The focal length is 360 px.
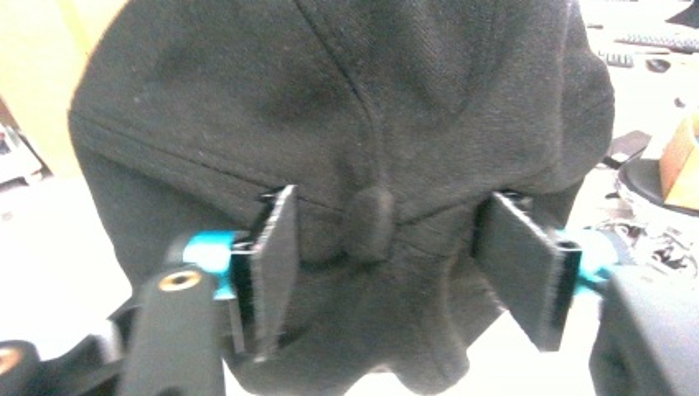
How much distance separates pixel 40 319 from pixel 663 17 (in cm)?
194.6

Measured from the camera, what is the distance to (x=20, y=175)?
1.79 m

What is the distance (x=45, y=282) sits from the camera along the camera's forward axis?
52.8 cm

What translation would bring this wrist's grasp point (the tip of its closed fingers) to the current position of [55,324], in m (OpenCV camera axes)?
(-0.399, 0.161, 0.359)

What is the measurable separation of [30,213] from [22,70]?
140.1cm

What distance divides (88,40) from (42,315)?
1742 mm

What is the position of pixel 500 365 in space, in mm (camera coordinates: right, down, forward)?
(176, 196, 415)

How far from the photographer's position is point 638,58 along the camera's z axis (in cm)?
122.7

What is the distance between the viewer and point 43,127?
1.74 meters

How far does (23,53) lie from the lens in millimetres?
1569

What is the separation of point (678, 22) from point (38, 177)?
9.328 feet

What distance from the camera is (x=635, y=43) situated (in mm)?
1353

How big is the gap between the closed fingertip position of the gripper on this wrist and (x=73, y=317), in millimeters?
550

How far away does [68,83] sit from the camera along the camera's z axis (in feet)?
5.67

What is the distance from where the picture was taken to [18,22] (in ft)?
4.97

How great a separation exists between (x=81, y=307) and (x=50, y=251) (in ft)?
0.53

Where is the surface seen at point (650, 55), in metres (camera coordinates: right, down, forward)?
(1.059, -0.500, 1.252)

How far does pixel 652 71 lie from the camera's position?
1.15m

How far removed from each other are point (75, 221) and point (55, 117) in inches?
60.19

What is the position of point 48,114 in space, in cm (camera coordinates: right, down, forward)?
(-146.0, -40.3, 172.7)
